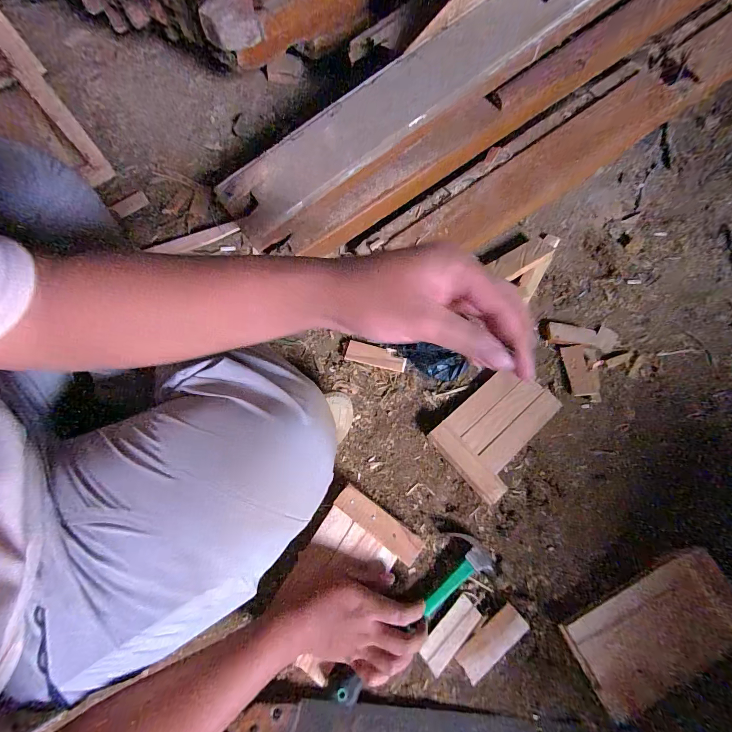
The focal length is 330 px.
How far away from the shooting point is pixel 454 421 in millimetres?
536

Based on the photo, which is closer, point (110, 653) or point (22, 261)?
point (22, 261)

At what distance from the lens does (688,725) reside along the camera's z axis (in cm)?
39.3

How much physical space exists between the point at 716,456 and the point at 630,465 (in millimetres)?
141

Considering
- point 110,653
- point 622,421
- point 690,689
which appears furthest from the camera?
point 622,421

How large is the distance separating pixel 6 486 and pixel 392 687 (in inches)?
18.65

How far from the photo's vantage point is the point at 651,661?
0.41 m

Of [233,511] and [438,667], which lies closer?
[233,511]

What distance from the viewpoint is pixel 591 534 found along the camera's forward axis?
492 millimetres

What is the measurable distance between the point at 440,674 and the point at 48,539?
18.14 inches

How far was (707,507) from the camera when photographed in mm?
496

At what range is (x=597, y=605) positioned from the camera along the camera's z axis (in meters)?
0.45

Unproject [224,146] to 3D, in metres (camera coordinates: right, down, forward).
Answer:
(-0.346, -0.536, 0.806)

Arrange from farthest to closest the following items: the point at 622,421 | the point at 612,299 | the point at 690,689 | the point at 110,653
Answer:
1. the point at 612,299
2. the point at 622,421
3. the point at 690,689
4. the point at 110,653

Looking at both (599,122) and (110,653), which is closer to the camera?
(110,653)

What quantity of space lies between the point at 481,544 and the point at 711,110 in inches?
45.42

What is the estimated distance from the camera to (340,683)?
41.5 cm

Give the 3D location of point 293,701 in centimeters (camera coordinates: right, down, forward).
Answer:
(-8.9, 41.2, 40.4)

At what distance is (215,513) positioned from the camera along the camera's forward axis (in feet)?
0.92

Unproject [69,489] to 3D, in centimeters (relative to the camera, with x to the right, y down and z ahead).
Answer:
(-28.6, 11.9, 31.8)

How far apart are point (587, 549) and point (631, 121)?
744 mm

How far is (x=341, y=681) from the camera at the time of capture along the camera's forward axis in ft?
1.37

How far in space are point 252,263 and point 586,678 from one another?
615 mm
